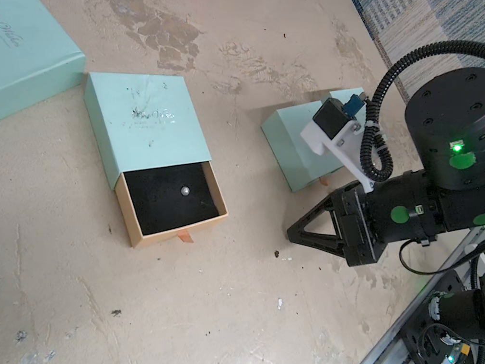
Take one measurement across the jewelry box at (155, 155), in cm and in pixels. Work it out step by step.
True size ~ 13.9 cm
Endpoints: (131, 74), (179, 235)
Size in pixels = sqrt((179 - 131)**2 + (235 - 74)**2) = 168 px
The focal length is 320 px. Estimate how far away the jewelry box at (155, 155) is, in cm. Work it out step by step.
Distance from the camera = focal length * true size / size in pixels = 320 * 13.9 / 168 = 26.5 cm
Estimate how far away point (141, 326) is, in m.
0.259
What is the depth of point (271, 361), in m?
0.315
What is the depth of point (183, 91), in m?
0.306
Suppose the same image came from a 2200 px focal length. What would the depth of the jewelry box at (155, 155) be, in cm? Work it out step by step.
Distance from the camera = focal length * true size / size in pixels = 2200 * 13.9 / 168 = 182.0 cm
